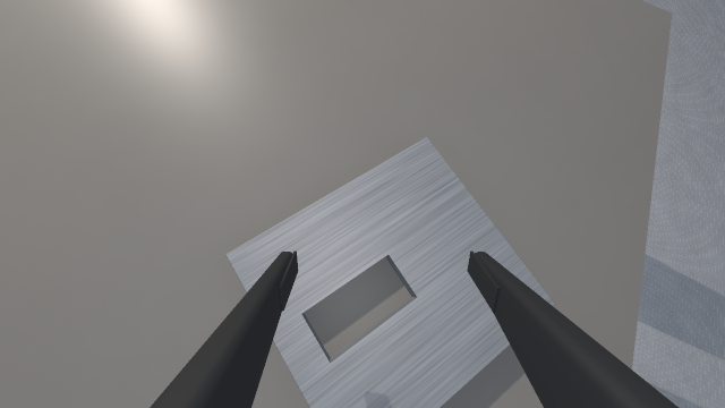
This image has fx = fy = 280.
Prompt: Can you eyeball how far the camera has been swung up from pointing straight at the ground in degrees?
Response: 17

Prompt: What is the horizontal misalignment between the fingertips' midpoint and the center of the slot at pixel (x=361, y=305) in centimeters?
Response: 2

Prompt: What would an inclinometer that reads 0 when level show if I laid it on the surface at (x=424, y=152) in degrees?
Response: 0

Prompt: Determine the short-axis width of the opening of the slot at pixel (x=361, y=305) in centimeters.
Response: 3

